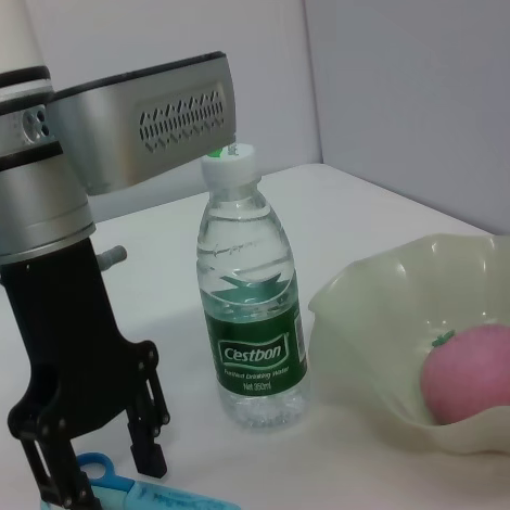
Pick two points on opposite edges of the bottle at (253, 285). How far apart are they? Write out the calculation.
True span ≈ 5.6 cm
Endpoints: (201, 294), (295, 279)
Span in pixels = √((295 − 201)² + (294 − 279)²) = 95 px
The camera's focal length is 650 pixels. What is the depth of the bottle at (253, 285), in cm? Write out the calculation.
Distance = focal length × true span ÷ span in pixels = 650 × 5.6 ÷ 95 = 38.3 cm
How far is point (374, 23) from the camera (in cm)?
67.4
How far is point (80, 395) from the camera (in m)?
0.306
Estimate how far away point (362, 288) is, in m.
0.461
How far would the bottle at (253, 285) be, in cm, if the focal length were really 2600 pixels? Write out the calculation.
Distance = focal length × true span ÷ span in pixels = 2600 × 5.6 ÷ 95 = 153.3 cm
